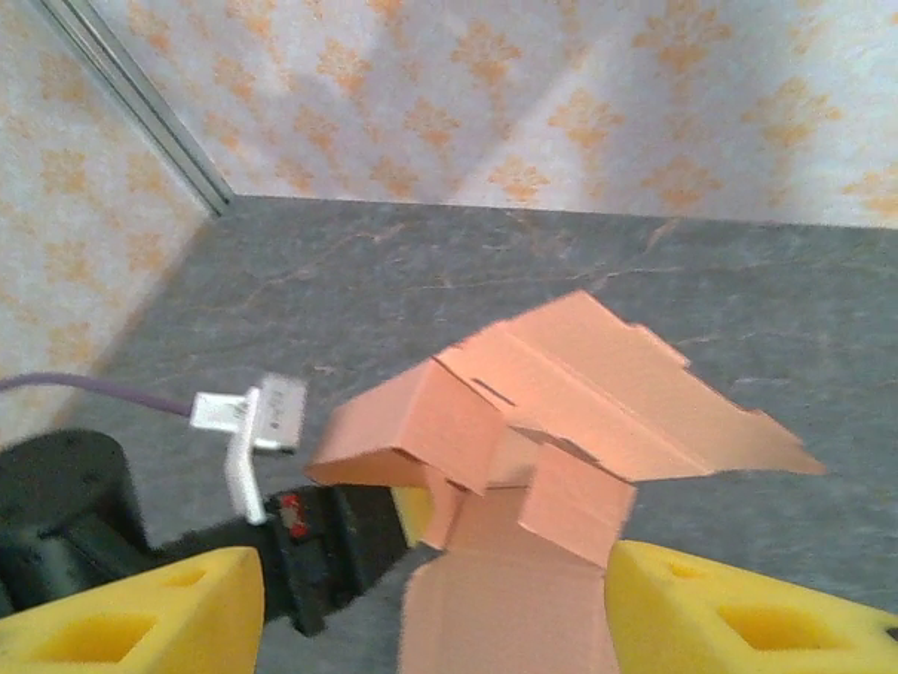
- Relative to the hand, does the paper box at (530, 426) fall on the left or right?
[a] left
[b] right
- b
- In the approach direction, what's the distance between the fingertips and the paper box at (530, 426)?
[a] 4 cm
[b] 21 cm
[c] 13 cm
[d] 7 cm
- c
